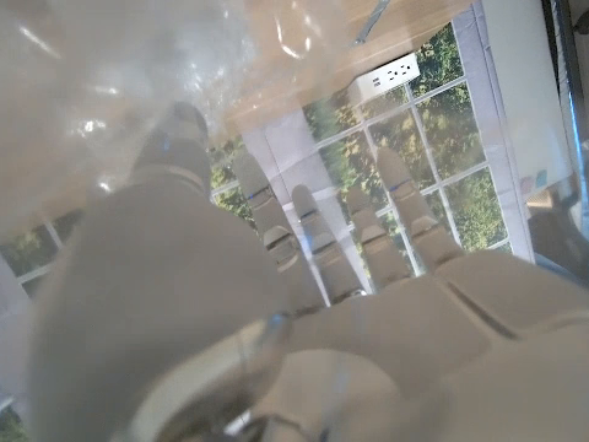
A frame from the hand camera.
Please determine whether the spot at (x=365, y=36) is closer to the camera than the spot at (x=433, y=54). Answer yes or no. yes
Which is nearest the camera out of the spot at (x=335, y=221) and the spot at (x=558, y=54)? spot at (x=335, y=221)
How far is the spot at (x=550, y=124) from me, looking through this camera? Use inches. 54.3
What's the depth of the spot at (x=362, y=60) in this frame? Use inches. 18.5
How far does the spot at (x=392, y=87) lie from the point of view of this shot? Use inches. 22.5
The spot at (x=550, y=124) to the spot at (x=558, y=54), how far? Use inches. 12.2
